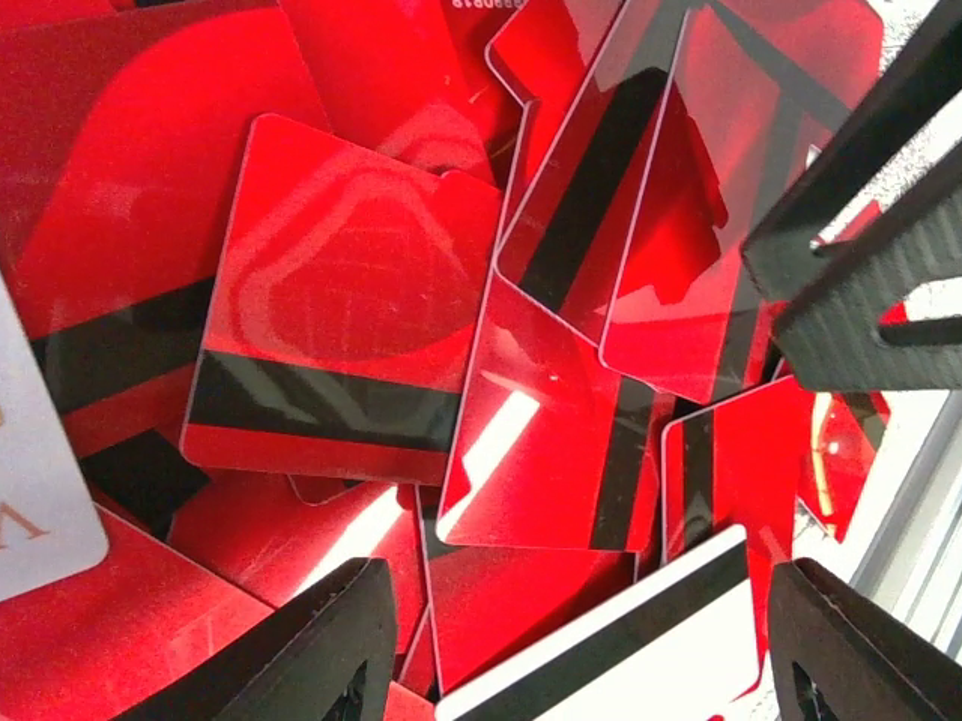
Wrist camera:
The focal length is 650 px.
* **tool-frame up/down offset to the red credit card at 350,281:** Up 1.5in.
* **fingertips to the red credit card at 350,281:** 2.4in.
